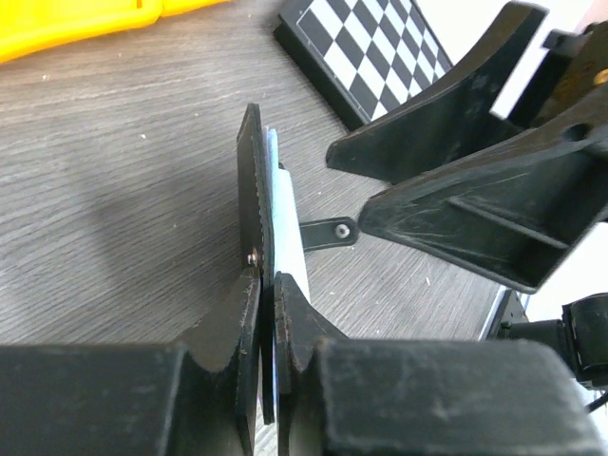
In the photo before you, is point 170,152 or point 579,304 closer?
point 170,152

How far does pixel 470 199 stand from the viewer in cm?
16.4

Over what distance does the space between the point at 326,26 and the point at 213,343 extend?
1.161 ft

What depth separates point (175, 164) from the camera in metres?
0.23

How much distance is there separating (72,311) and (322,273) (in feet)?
0.57

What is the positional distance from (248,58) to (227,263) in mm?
165

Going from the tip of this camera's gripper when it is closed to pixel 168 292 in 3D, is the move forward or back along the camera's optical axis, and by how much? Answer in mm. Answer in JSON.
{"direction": "forward", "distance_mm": 59}

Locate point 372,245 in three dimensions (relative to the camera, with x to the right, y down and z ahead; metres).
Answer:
(0.059, 0.015, 0.361)

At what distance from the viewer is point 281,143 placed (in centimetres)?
30.9

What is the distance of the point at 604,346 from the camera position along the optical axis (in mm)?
405

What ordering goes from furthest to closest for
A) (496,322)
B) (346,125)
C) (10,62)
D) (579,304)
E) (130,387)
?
(496,322)
(579,304)
(346,125)
(10,62)
(130,387)

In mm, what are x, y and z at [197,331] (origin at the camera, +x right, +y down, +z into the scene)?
(-23, 22, 88)

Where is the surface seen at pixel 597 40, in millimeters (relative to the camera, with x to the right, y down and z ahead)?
(121, -78, 179)

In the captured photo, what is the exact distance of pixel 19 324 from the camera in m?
0.15

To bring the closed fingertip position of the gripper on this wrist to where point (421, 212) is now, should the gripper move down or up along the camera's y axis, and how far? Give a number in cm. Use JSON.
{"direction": "up", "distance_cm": 2.5}

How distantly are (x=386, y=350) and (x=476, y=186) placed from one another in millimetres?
142

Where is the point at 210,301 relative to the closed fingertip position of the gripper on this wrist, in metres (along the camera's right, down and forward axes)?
(-0.037, 0.022, 0.076)

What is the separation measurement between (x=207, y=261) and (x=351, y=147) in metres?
0.10

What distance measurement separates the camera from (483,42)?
21.1cm

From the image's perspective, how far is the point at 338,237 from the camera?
0.820ft

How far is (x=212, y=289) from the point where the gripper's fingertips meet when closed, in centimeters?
8.9

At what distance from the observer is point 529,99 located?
209mm

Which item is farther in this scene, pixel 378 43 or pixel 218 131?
pixel 378 43

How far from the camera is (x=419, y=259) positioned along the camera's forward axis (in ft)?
1.37

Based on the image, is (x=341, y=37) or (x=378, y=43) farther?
(x=378, y=43)

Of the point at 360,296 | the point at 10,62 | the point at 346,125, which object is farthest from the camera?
the point at 346,125
